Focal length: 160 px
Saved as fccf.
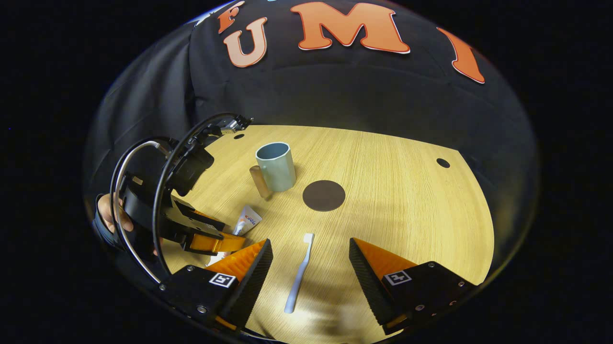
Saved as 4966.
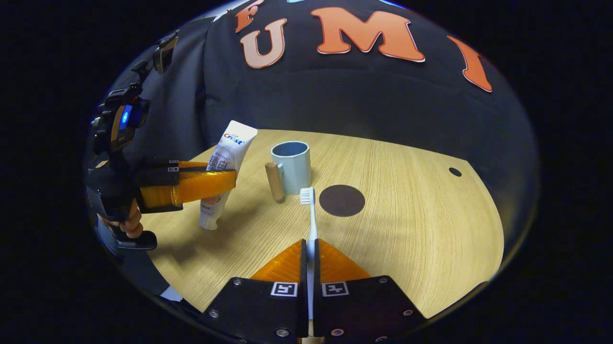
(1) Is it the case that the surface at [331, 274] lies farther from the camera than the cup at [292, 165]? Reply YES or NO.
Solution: NO.
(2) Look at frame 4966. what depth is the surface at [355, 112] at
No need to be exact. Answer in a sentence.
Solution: It's 49 cm away.
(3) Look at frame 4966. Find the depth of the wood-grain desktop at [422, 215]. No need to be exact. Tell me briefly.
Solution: 22 cm or so.
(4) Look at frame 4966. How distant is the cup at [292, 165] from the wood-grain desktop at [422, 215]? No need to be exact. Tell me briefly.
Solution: Just about 26 cm.
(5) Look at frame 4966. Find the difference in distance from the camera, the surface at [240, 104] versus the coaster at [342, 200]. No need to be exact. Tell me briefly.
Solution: Close to 44 cm.
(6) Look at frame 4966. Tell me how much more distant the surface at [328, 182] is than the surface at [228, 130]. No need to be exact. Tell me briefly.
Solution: 15 cm, approximately.
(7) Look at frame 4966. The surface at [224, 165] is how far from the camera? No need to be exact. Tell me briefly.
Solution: 18 cm from the camera.
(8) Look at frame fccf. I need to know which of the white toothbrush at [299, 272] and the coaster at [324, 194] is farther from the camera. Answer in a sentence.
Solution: The coaster is more distant.
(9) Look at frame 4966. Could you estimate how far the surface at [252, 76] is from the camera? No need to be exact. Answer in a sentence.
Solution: It's about 56 cm away.
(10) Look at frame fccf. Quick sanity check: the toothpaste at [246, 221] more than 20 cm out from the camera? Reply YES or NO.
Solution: YES.
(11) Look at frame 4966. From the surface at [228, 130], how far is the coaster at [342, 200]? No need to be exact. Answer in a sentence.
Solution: I'd say 23 cm.
